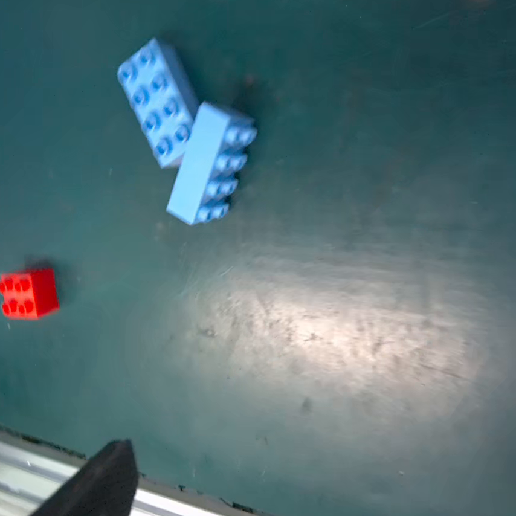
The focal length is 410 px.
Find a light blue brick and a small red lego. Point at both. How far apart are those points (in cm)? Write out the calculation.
Light blue brick: at (223, 129), depth ~ 22.5 cm
Small red lego: at (25, 288), depth ~ 30.5 cm
Offset in the image plane ~ 19.1 cm
Depth offset = 30.5 - 22.5 = 8.0 cm
Distance = sqrt(offset in the image plane**2 + depth offset**2) = sqrt(19.1**2 + 8.0**2) = 20.7 cm
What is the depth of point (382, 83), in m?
0.227
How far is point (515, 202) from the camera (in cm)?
21.6
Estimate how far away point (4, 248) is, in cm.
33.2
